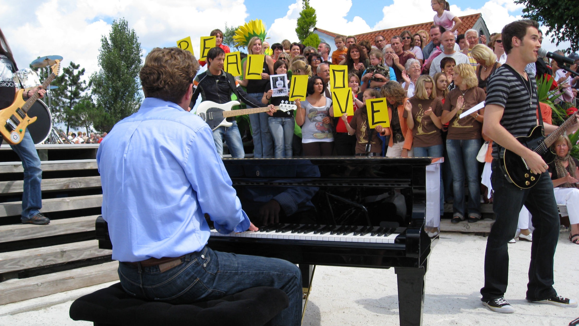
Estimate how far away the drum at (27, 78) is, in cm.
540.6
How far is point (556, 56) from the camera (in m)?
2.941
